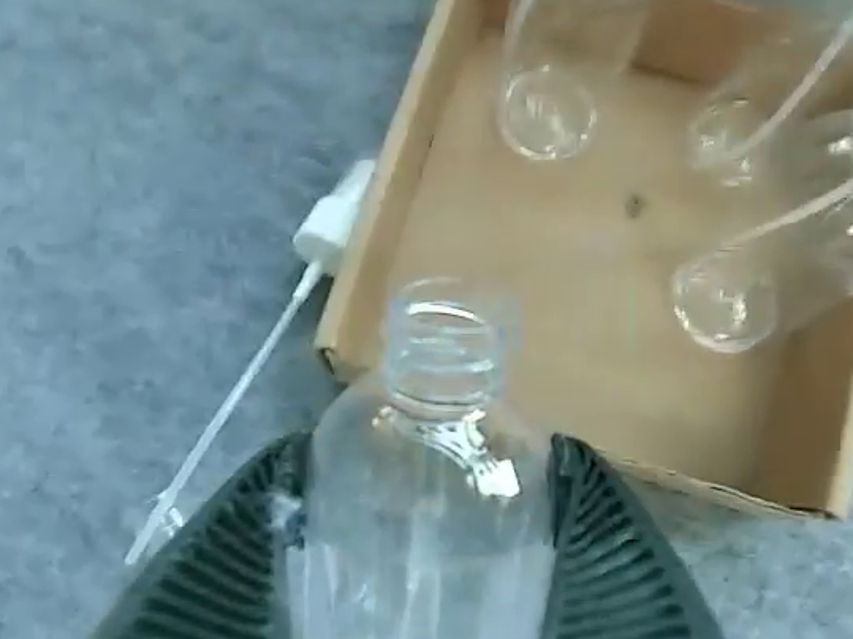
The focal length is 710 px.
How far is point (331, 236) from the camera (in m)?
0.225
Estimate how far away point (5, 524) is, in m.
0.224
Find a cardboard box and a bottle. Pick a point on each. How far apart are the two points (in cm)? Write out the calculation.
Cardboard box: pixel (757, 431), depth ≈ 23.8 cm
Bottle: pixel (429, 552), depth ≈ 11.6 cm
Difference in the image plane ≈ 10.5 cm
Depth difference = 23.8 − 11.6 = 12.2 cm
Distance = √(difference in the image plane² + depth difference²) = √(10.5² + 12.2²) = 16.1 cm
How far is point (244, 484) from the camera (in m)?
0.106
